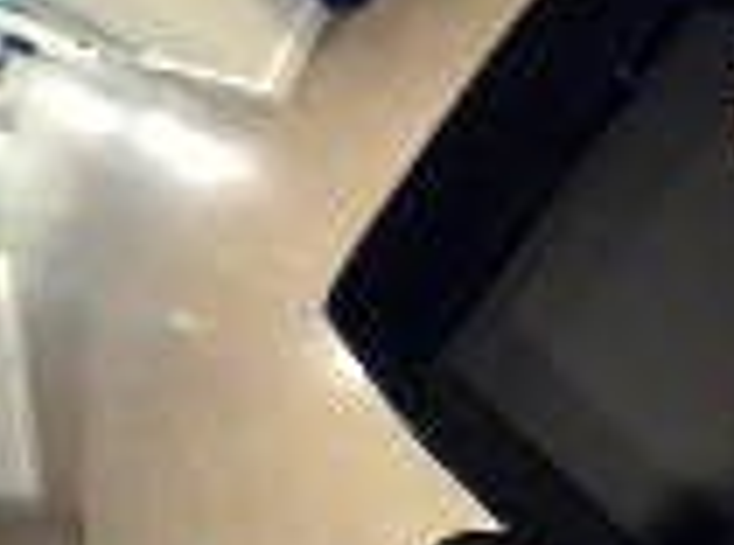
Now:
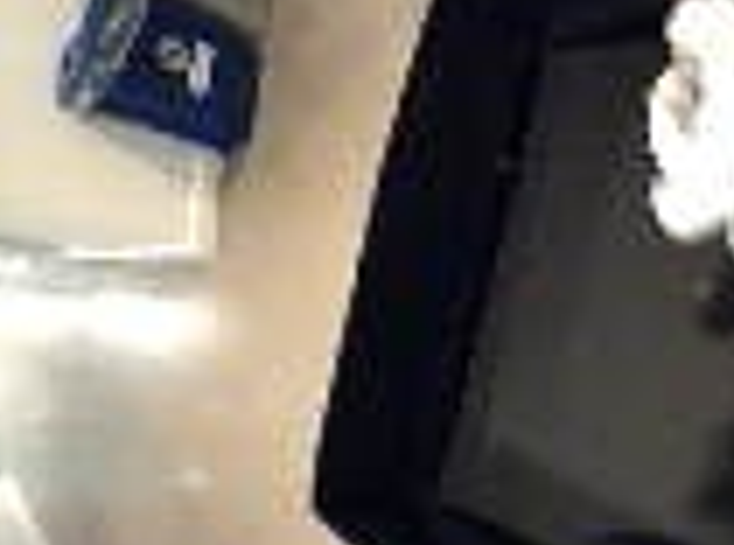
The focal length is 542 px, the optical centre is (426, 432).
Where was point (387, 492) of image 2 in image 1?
[404, 322]
